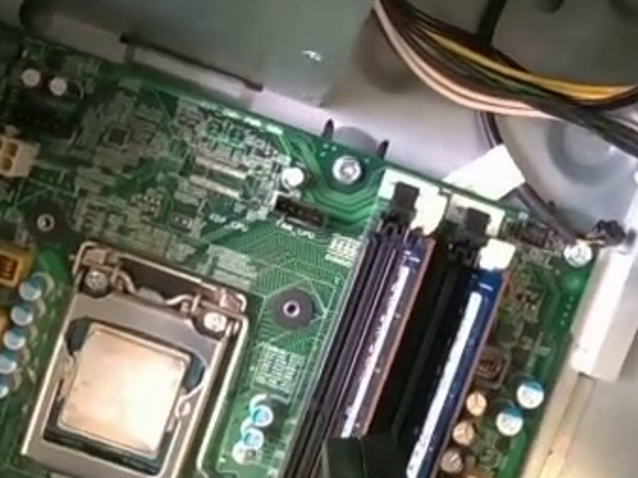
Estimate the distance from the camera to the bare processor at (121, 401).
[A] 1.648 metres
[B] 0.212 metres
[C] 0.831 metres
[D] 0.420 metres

B

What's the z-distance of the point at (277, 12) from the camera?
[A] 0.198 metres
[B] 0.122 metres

B

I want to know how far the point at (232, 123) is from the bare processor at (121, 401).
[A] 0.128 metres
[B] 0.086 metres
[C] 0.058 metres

B

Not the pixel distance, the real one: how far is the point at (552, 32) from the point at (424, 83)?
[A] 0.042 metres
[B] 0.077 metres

A

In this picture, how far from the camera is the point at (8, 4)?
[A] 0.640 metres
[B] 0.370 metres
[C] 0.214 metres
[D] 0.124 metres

C

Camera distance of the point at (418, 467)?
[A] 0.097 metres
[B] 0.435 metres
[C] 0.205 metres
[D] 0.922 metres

C

